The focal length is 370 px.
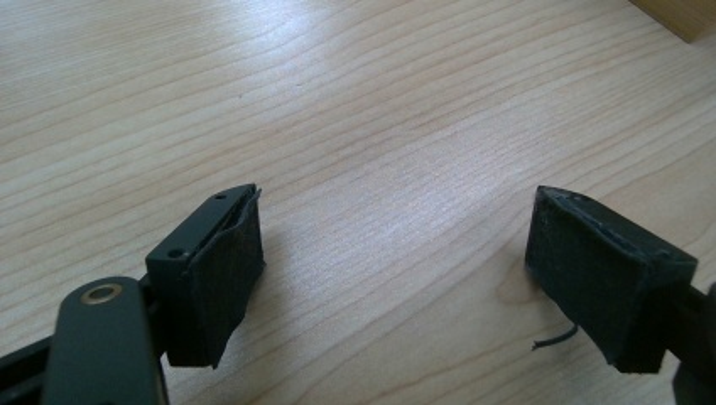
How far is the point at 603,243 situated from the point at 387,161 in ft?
0.226

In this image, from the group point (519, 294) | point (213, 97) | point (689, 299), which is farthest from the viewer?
point (213, 97)

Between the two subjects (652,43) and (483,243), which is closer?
(483,243)

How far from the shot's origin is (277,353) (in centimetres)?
9.6

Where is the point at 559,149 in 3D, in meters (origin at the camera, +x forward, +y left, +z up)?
(0.124, -0.068, 0.018)

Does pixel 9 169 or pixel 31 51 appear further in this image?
pixel 31 51

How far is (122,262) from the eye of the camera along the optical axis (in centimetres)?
10.8

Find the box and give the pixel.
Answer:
(674, 16)

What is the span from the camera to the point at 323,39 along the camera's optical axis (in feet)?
0.483

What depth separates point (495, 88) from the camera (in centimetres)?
13.6

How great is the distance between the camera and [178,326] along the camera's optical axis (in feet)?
0.208

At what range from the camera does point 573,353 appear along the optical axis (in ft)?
0.314

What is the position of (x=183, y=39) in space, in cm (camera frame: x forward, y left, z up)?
(14.8, 7.1, 6.6)

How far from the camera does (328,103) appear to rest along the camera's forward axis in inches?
5.24

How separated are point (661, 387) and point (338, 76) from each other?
0.426 feet

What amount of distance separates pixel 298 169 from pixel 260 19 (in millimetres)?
76

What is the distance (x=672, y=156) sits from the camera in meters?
0.122

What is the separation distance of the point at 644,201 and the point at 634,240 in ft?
0.217
